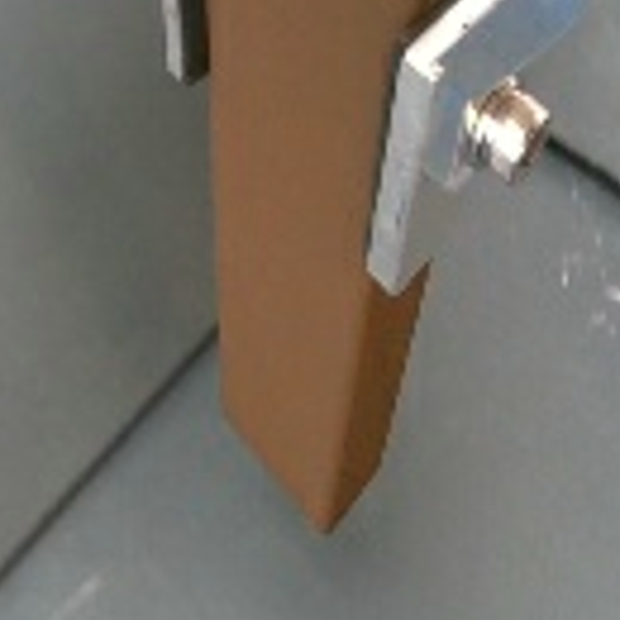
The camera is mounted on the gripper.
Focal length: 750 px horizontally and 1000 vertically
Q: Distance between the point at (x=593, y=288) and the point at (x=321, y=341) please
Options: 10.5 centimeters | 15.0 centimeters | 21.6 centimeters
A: 21.6 centimeters
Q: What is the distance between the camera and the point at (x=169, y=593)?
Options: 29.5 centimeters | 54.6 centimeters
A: 29.5 centimeters
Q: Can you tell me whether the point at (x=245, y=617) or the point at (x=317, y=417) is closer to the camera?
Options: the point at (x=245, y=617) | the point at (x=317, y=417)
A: the point at (x=317, y=417)
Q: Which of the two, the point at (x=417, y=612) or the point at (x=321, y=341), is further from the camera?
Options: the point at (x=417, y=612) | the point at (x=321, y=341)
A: the point at (x=417, y=612)
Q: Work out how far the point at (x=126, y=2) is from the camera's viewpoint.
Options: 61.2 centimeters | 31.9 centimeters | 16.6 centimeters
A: 31.9 centimeters
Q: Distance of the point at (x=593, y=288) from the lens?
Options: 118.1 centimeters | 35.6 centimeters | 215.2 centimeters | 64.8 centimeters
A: 35.6 centimeters
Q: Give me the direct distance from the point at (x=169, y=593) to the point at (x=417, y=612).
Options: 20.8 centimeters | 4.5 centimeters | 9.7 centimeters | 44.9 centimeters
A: 9.7 centimeters
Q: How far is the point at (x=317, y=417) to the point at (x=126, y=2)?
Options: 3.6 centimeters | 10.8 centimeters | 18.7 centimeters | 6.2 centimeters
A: 18.7 centimeters
